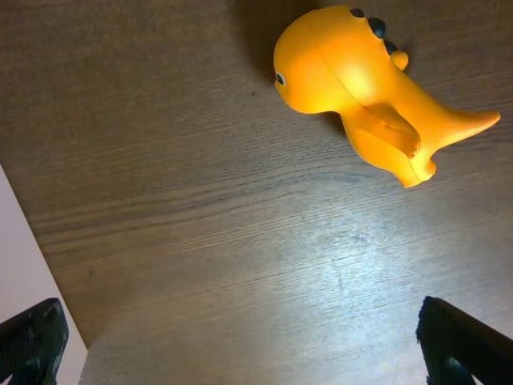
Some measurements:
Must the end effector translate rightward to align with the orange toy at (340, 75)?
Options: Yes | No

Yes

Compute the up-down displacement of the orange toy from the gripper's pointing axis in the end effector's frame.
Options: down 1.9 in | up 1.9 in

up 1.9 in

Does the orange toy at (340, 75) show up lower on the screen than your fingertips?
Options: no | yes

no

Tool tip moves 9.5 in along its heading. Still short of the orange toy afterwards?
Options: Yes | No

No

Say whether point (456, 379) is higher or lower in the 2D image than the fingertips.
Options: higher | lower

lower

